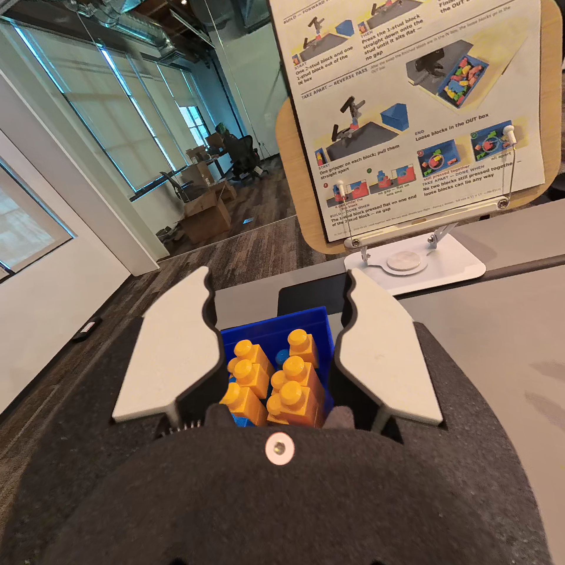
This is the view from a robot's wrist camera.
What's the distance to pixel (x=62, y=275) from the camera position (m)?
About 2.411 meters.
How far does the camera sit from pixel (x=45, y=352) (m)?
About 2.119 meters.
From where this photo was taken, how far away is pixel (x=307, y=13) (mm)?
About 317 millimeters.
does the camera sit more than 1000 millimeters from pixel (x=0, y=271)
Yep.
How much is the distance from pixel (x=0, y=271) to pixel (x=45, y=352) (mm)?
About 787 millimeters.
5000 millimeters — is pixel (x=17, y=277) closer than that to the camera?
Yep.
